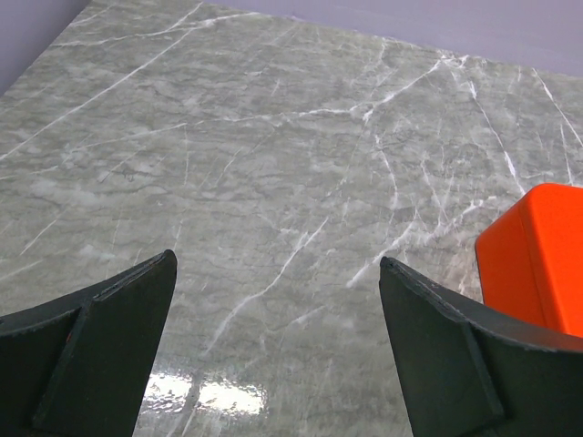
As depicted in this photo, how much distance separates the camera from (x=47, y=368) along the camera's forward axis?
72 millimetres

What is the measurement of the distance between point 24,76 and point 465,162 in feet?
1.35

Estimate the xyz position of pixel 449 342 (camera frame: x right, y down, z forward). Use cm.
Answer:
(3.8, 2.9, 8.4)

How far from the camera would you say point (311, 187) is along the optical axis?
291 mm

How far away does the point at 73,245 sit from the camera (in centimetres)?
23.8

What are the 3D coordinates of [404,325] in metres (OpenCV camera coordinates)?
(0.037, 0.034, 0.117)

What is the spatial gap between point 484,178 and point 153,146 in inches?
11.50

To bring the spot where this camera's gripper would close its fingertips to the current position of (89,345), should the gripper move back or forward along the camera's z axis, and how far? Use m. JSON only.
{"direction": "back", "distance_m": 0.062}

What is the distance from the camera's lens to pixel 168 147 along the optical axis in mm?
296

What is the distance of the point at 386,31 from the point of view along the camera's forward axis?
0.43 meters

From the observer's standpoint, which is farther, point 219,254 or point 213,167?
point 213,167

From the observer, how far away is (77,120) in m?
0.30

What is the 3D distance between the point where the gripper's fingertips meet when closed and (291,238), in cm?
11.3

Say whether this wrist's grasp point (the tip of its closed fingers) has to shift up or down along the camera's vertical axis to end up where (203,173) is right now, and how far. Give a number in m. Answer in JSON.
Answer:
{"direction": "up", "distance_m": 0.056}

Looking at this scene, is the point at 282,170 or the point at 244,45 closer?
the point at 282,170

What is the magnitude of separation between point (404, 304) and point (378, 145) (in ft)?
0.78

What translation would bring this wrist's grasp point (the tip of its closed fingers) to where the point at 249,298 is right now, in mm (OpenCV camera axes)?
(-21, 33, 84)

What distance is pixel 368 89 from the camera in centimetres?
37.3

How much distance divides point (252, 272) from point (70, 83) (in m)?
0.25

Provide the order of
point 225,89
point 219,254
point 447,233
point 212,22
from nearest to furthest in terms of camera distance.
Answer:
point 219,254
point 447,233
point 225,89
point 212,22

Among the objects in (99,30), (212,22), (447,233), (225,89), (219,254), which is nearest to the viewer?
(219,254)

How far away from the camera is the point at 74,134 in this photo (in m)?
0.29

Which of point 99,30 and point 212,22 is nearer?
point 99,30

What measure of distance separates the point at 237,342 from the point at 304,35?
0.35 meters

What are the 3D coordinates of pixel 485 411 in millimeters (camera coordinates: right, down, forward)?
(38, 38, 69)

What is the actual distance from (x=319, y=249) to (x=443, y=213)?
11.4 centimetres

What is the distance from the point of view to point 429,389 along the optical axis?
0.10 meters
